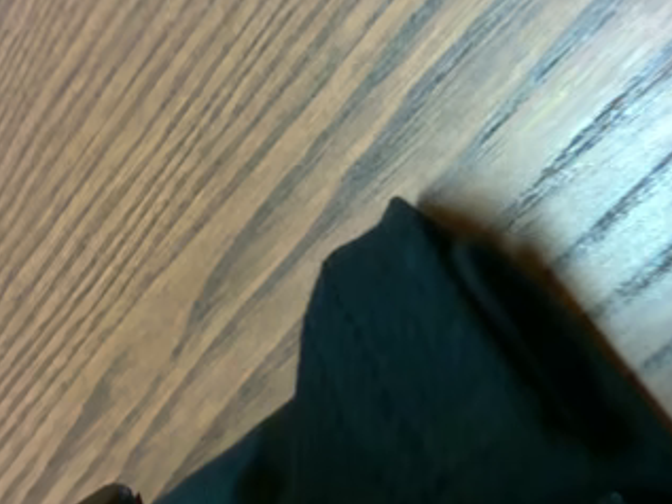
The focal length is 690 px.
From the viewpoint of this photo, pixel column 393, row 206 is 11.2 centimetres away.
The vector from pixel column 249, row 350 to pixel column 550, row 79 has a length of 7.2 centimetres.
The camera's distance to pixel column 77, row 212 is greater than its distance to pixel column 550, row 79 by 5.7 centimetres.
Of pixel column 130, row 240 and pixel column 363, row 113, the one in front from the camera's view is pixel column 363, row 113.
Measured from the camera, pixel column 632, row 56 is 9.1 centimetres away.
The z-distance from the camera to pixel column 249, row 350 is 13.1 centimetres.
